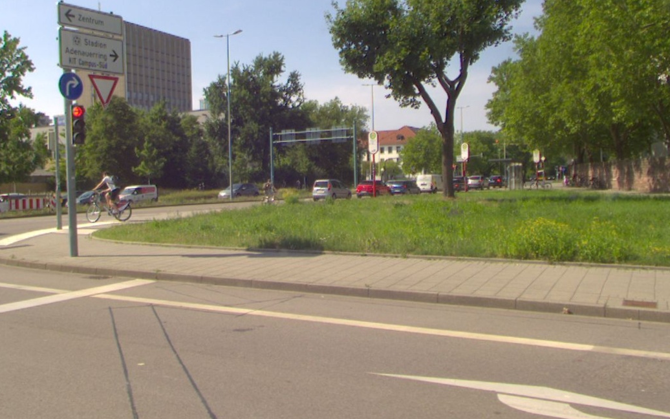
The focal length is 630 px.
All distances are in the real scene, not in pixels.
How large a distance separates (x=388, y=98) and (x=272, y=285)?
18.9m

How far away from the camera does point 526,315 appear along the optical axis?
810cm

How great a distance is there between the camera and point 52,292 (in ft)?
30.9

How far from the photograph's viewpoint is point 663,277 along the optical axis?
9.90 m

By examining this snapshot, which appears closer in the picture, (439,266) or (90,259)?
(439,266)

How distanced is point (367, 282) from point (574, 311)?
290 cm

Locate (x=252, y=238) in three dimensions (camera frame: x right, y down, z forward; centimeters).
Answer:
(-199, 67, 1500)

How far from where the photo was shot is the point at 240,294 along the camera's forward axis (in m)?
9.39

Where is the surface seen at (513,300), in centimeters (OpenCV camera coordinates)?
(223, 111, 843)

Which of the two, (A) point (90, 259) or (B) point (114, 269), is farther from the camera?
(A) point (90, 259)

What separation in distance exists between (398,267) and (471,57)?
62.0ft

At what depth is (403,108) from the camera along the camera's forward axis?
27.5 m

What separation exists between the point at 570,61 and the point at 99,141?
48124 millimetres

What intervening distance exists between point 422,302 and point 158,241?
8088 millimetres

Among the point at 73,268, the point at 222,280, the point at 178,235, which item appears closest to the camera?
the point at 222,280

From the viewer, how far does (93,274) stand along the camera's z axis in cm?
1148

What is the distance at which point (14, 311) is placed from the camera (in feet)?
25.8

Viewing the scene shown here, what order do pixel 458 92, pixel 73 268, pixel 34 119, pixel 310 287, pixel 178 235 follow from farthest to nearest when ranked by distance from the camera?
pixel 34 119 > pixel 458 92 > pixel 178 235 > pixel 73 268 > pixel 310 287

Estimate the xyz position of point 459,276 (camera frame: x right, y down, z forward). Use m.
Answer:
(1.88, 0.99, 10.11)

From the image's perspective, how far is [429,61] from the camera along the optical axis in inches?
1051

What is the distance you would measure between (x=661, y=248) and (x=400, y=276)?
4954 millimetres

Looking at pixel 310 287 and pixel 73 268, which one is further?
pixel 73 268

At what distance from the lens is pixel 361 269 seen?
10841mm
